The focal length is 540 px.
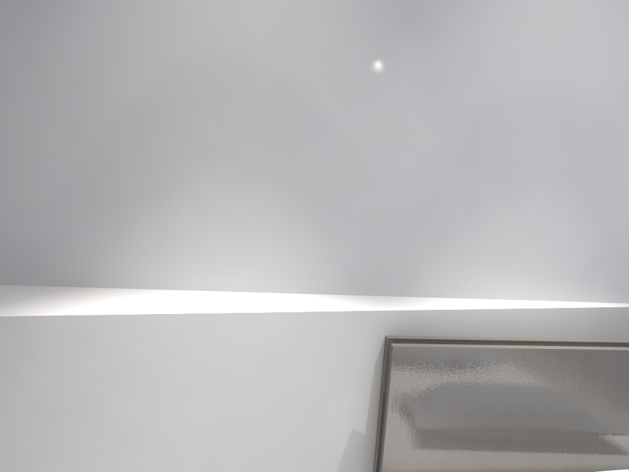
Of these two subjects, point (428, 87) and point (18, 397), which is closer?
point (18, 397)

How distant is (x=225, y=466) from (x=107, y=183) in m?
0.88

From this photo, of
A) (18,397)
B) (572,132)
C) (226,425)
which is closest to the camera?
(18,397)

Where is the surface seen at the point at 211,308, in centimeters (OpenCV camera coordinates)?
(-28, 20, 150)

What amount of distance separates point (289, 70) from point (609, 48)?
990 millimetres

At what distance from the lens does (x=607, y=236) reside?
1.80m

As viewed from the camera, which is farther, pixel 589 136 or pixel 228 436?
pixel 589 136

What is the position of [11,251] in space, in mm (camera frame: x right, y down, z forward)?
(-866, 45, 1556)

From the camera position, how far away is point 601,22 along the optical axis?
165cm

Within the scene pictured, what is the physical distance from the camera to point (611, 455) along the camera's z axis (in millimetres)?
1694

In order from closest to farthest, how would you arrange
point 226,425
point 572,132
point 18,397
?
1. point 18,397
2. point 226,425
3. point 572,132

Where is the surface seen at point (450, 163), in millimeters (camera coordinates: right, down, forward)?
(419, -224, 1679)

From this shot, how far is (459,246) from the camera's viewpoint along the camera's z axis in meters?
1.74

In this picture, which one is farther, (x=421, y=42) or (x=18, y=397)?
(x=421, y=42)

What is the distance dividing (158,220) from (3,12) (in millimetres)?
671

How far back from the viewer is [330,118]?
5.25 feet

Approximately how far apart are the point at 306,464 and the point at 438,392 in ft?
1.50

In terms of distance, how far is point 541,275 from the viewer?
1.80 meters

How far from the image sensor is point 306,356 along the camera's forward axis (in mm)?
1566

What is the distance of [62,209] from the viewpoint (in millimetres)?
1552

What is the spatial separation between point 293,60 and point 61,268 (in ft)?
2.96

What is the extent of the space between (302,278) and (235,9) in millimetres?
799

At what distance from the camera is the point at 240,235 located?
5.36ft
